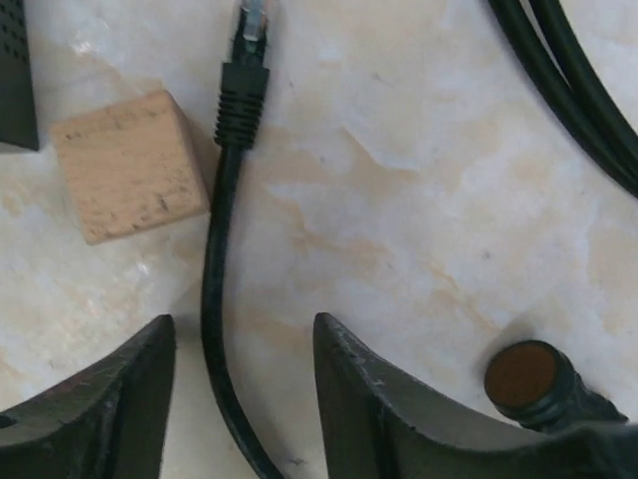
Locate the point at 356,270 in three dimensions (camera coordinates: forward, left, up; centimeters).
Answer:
(15.3, -1.1, -1.0)

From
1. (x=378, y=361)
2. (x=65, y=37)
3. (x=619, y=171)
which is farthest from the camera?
(x=619, y=171)

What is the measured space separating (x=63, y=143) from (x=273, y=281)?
0.069m

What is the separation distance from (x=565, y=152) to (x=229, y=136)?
0.327 feet

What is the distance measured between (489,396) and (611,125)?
0.084 m

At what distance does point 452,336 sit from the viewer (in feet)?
0.521

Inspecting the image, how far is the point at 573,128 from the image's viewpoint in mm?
156

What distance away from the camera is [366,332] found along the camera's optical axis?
0.155 meters

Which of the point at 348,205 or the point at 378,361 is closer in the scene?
the point at 378,361

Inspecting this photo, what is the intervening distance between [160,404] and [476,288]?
9.8 centimetres

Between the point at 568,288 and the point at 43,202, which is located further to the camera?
the point at 568,288

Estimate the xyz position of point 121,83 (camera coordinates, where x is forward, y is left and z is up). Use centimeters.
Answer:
(14.1, 5.7, 4.5)

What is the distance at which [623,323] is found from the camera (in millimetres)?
166

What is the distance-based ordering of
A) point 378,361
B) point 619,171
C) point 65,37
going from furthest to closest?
point 619,171
point 65,37
point 378,361

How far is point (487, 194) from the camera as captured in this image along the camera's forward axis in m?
0.157

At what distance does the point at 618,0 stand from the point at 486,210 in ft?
0.233

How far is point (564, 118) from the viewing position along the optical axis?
15.6 cm

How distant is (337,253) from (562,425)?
0.079 metres

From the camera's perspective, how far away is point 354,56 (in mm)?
149

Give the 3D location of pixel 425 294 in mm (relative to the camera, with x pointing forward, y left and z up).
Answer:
(157, -32, -17)

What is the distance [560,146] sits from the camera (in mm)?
159

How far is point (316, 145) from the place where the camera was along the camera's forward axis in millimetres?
149

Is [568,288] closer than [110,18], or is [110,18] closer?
[110,18]
